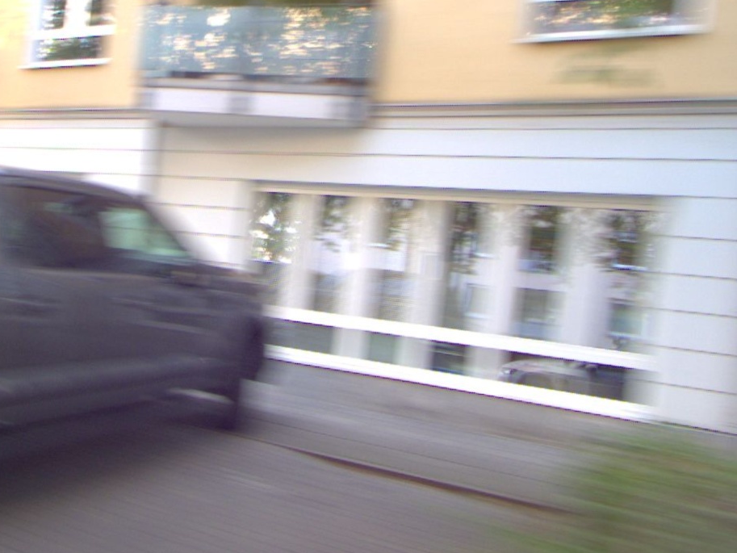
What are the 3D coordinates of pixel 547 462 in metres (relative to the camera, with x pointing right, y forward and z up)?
(1.54, 7.40, -1.58)

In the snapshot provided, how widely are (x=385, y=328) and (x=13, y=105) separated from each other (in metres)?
6.36

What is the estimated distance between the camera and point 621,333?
26.8ft

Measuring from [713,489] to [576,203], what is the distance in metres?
4.50

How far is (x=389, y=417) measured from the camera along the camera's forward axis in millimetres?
8466

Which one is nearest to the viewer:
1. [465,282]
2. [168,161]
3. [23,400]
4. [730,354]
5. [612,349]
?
[23,400]

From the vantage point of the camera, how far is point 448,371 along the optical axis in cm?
875

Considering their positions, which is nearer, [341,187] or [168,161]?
[341,187]

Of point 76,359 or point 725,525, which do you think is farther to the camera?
point 76,359

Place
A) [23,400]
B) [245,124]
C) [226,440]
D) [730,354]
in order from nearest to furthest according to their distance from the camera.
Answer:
[23,400], [226,440], [730,354], [245,124]

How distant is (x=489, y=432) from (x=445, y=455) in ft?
4.56

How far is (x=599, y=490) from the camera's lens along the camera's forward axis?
13.9ft

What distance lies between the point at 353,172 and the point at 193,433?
366 centimetres

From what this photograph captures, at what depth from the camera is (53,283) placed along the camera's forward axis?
4.46 meters

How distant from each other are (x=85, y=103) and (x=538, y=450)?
7136 millimetres

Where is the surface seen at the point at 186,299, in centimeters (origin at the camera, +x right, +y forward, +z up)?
(-133, 574, -16)

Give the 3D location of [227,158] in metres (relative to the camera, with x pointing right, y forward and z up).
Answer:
(-1.71, 9.59, 1.38)

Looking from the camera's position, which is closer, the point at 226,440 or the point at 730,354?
the point at 226,440

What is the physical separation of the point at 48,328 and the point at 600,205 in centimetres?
569

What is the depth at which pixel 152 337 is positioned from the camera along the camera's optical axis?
544 centimetres

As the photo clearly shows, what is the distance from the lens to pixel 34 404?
14.2ft

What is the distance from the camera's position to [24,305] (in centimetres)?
423

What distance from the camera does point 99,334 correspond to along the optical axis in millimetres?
4841
